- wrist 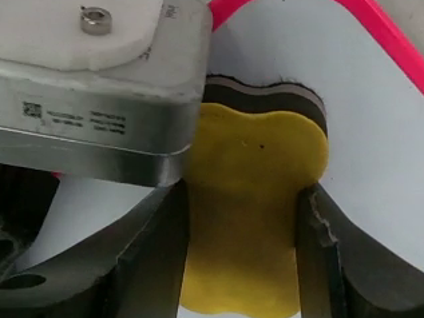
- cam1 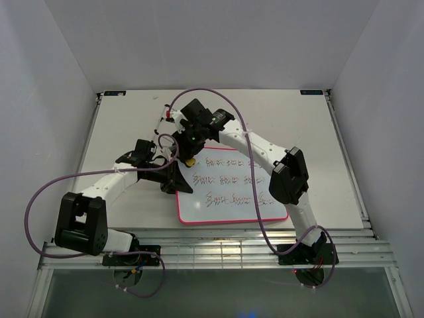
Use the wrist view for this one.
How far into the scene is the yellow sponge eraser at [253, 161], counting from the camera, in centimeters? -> It's about 12.8cm away.
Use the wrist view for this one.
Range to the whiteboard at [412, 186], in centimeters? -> About 14.9cm.
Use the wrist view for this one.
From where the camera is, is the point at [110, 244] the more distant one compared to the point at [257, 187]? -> nope
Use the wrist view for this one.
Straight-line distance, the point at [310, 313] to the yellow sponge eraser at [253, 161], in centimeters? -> 4.0cm or so.
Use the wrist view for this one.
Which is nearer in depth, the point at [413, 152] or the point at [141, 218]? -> The nearer one is the point at [141, 218].
